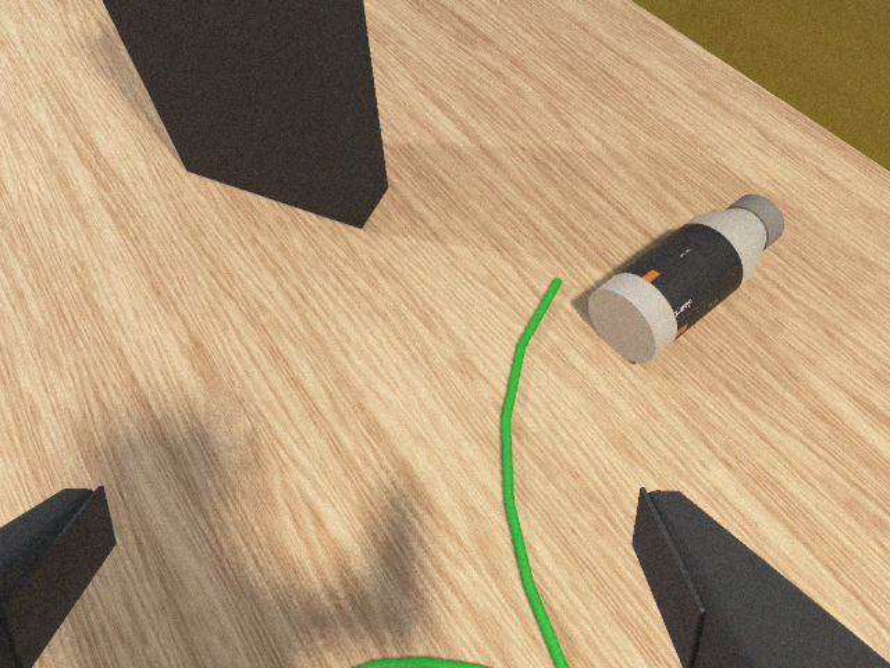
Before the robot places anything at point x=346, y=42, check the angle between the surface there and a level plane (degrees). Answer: About 90 degrees.
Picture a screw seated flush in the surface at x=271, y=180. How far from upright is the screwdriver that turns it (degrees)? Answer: About 90 degrees.
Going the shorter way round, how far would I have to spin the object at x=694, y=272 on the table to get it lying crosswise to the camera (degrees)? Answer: About 39 degrees.
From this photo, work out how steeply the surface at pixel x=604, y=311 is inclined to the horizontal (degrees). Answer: About 90 degrees.
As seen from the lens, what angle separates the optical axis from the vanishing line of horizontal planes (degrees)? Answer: About 59 degrees.
